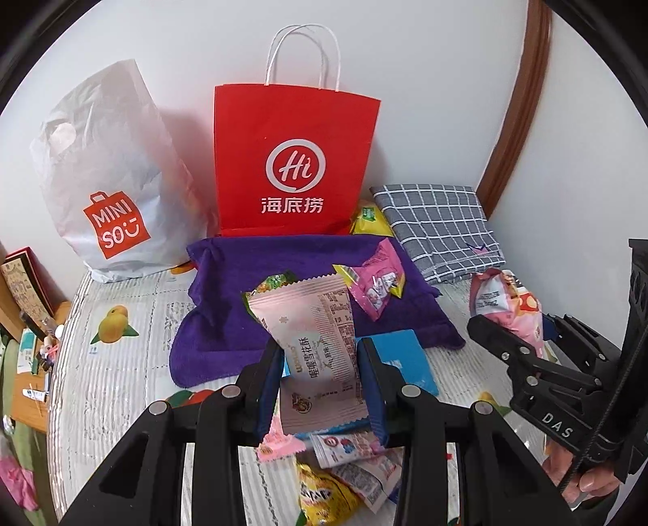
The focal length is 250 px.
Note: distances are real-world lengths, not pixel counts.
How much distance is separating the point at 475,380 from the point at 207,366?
352 mm

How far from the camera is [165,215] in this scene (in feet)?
0.92

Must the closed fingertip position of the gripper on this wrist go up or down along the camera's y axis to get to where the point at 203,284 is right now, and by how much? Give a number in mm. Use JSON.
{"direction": "up", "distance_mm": 31}

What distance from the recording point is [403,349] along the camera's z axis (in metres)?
0.25

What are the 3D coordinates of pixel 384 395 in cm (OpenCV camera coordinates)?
(2.1, 3.7, 7.3)

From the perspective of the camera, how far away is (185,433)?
0.06m

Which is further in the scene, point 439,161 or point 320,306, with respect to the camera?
point 439,161

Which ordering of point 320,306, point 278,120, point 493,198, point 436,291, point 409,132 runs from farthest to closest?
point 493,198
point 409,132
point 436,291
point 278,120
point 320,306

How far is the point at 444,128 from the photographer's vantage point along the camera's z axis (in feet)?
1.41

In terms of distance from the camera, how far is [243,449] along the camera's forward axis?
0.20m

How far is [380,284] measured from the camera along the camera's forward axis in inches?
13.25

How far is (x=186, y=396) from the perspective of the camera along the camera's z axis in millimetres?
225

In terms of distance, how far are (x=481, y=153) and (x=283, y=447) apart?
2.463ft

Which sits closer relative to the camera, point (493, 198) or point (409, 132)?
point (409, 132)

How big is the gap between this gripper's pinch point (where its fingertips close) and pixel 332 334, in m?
0.02

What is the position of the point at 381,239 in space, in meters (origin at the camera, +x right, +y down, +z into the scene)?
(0.113, -0.075, 0.438)

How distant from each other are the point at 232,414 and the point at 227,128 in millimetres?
311

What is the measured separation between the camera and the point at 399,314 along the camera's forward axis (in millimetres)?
355

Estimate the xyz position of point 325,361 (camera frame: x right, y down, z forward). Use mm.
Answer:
(3, 37, 109)

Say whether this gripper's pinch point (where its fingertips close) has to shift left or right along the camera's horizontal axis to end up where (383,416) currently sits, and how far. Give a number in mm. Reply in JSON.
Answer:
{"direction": "right", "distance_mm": 20}

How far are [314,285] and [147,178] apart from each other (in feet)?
0.86

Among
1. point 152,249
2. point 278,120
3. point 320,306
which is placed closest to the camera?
point 320,306

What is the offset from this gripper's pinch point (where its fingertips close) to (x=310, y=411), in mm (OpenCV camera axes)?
(-3, 27, -24)

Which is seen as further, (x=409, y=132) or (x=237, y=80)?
(x=409, y=132)

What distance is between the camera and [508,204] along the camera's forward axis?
20.86 inches

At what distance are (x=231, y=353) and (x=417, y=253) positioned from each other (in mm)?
339

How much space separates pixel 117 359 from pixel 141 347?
0.04m
